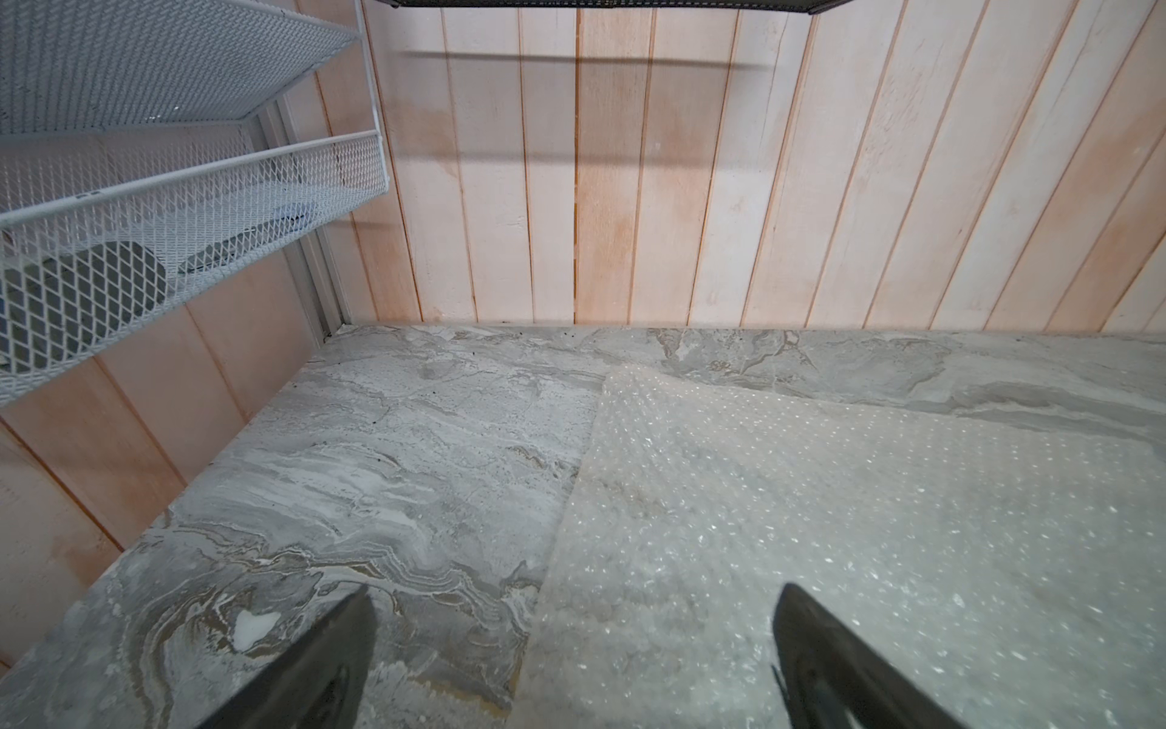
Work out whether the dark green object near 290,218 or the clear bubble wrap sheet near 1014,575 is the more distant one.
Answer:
dark green object
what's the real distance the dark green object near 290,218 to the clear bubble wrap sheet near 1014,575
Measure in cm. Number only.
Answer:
48.0
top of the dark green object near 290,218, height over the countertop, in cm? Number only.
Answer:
13.7
